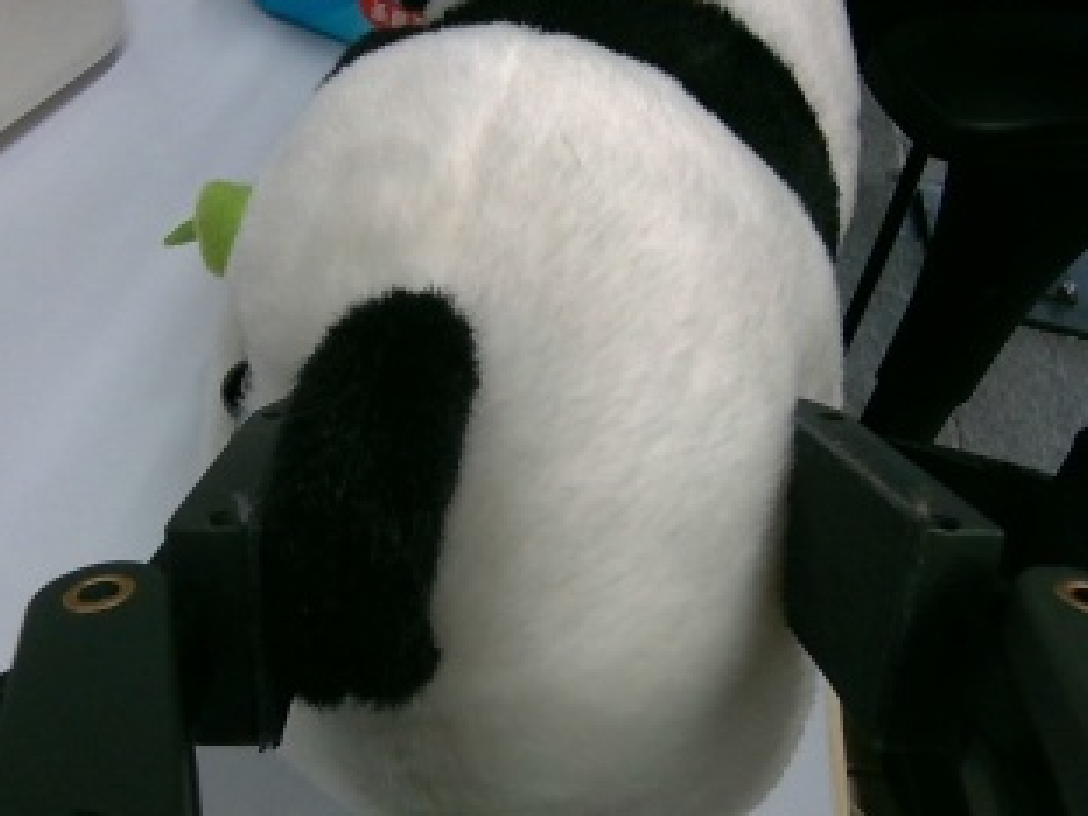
Measuring in pixels up from the bottom edge of the photo, is the plush panda at a greater height than the black ear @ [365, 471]?
yes
If this photo were flipped top to bottom, which half would the black ear appear in, left or right?
left
After spinning the image a full circle, would the black ear lie right or left of centre?
left
